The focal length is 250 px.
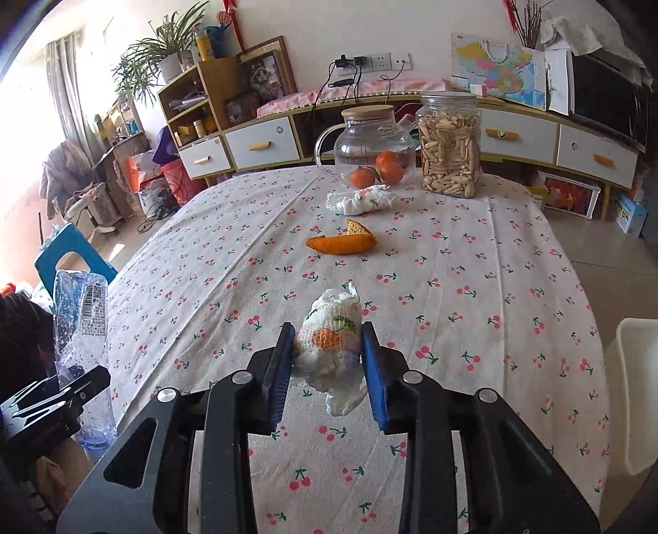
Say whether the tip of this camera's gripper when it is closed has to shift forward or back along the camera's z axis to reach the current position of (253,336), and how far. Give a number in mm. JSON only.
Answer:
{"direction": "forward", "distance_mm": 95}

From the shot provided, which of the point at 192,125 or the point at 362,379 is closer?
the point at 362,379

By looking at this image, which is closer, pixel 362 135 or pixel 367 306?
pixel 367 306

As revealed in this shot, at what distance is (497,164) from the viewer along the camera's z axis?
2.471 ft

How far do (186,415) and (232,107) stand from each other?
4.314 ft

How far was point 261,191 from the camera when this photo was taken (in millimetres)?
467

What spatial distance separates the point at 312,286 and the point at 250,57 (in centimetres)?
135.4

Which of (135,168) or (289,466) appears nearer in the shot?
(289,466)

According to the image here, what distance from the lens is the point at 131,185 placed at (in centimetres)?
158.7

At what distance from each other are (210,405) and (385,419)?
5.2 centimetres

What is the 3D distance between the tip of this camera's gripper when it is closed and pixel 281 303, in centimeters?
12.7

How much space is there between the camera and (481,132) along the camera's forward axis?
2.171 feet

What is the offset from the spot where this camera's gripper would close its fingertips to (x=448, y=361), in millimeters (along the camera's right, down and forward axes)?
(89, 33, 37)

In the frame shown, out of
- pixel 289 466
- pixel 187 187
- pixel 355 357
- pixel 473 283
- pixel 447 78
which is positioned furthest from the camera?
pixel 187 187

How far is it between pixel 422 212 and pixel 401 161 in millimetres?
105

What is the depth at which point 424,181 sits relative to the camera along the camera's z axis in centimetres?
35.2

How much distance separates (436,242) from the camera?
0.27 m

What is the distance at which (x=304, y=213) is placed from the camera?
0.37m

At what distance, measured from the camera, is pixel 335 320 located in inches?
4.45

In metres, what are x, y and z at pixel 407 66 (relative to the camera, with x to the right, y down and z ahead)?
(0.337, -0.864, 0.791)

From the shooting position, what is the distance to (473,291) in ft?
0.68

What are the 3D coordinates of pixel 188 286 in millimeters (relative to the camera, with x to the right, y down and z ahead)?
(-184, 25, 297)

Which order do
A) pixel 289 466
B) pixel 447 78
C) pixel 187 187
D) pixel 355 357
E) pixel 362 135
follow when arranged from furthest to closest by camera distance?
pixel 187 187 → pixel 447 78 → pixel 362 135 → pixel 289 466 → pixel 355 357

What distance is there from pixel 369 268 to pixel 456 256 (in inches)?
3.76

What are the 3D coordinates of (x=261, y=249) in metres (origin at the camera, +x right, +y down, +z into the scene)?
(-0.086, -0.025, 0.318)

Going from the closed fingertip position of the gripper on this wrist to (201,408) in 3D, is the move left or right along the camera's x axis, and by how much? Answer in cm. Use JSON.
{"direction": "left", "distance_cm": 4.3}

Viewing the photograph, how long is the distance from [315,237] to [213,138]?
1.11 metres
